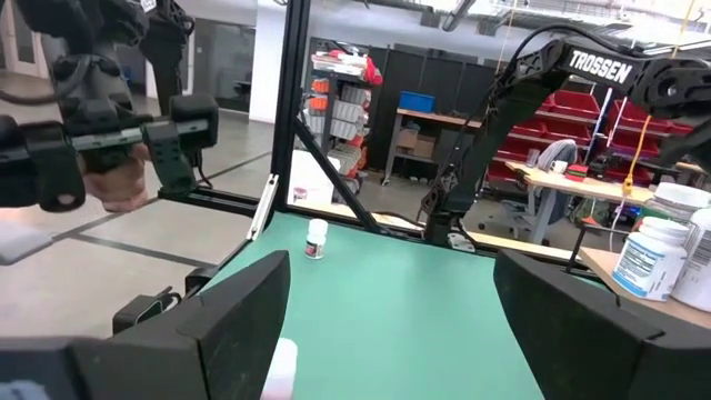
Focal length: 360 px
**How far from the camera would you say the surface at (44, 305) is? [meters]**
1.577 m or so.

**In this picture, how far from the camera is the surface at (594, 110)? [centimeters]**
The surface at (594, 110) sits about 390.4 cm away.

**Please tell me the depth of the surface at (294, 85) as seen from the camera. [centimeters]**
About 70.9 cm.

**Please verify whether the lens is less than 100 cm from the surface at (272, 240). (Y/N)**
Y

